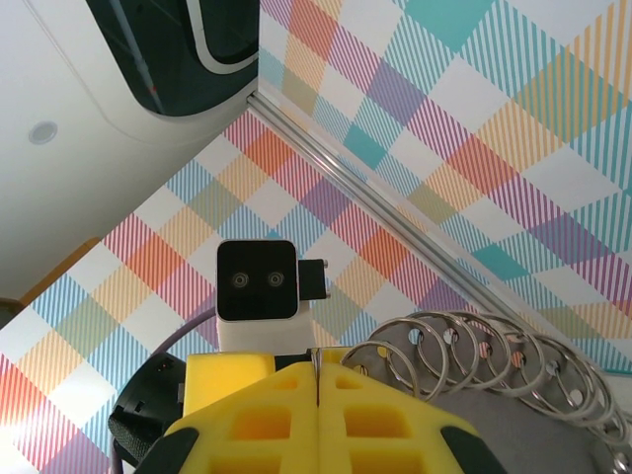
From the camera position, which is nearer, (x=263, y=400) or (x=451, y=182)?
(x=263, y=400)

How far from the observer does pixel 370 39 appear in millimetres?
565

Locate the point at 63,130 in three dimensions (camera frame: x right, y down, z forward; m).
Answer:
(-1.134, -0.492, 1.760)

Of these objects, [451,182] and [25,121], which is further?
[25,121]

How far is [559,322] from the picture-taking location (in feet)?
2.506

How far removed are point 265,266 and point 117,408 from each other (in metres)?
0.129

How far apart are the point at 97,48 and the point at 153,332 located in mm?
1423

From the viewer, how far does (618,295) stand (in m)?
0.602

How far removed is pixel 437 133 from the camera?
614 mm

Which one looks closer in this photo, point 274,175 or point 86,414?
point 86,414

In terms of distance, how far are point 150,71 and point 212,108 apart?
597 millimetres

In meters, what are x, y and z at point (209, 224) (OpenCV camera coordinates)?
(-0.218, -0.029, 0.834)

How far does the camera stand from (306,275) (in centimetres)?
20.5

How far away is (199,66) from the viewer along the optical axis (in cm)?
242.8

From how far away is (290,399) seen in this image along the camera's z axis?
7.3cm

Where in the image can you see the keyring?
(474,357)

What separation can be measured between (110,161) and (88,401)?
1777 mm

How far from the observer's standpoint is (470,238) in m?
0.761
